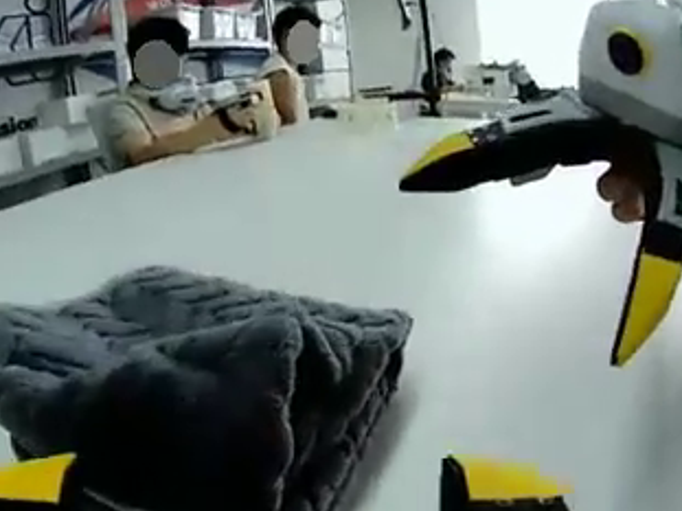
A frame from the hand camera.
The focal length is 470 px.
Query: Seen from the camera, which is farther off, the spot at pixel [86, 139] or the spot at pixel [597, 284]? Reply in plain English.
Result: Measured from the camera, the farther of the spot at pixel [86, 139] and the spot at pixel [597, 284] is the spot at pixel [86, 139].
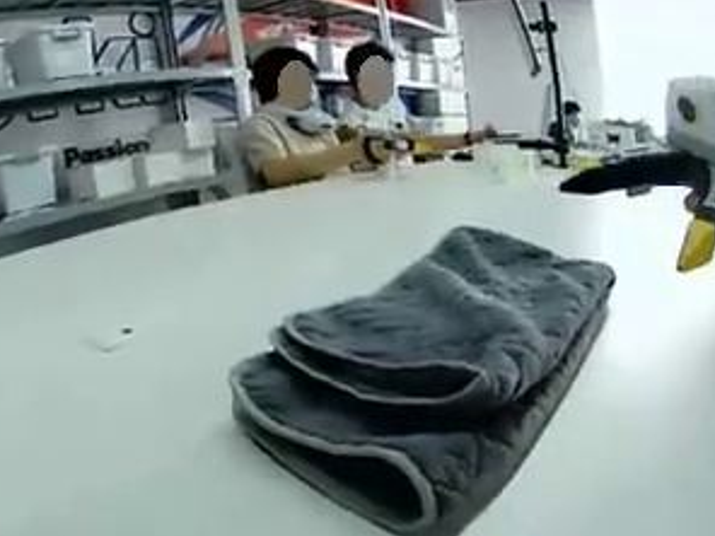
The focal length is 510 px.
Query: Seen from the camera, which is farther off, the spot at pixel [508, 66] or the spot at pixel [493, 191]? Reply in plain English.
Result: Measured from the camera, the farther of the spot at pixel [508, 66] and the spot at pixel [493, 191] is the spot at pixel [508, 66].
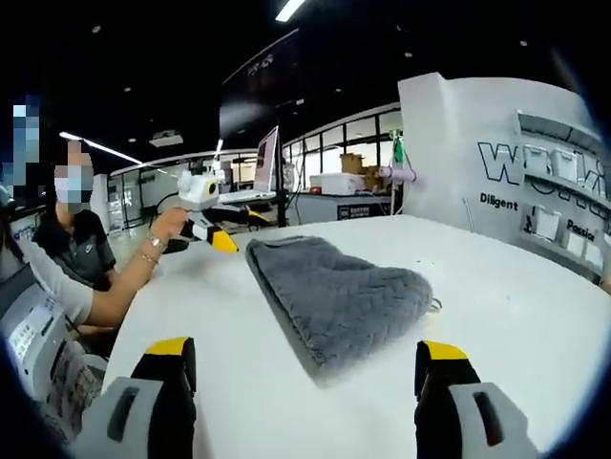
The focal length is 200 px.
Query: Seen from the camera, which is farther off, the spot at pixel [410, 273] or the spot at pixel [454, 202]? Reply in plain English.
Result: Measured from the camera, the farther of the spot at pixel [410, 273] and the spot at pixel [454, 202] is the spot at pixel [454, 202].
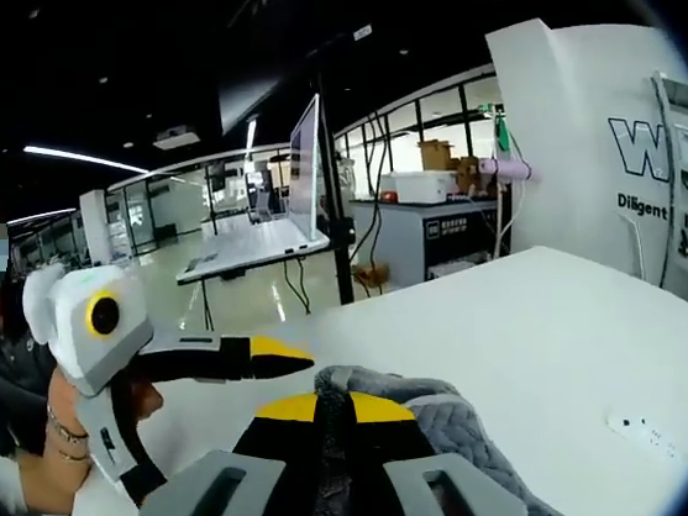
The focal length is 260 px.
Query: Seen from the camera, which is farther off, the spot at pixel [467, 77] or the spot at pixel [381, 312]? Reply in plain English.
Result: Measured from the camera, the farther of the spot at pixel [467, 77] and the spot at pixel [381, 312] is the spot at pixel [467, 77].
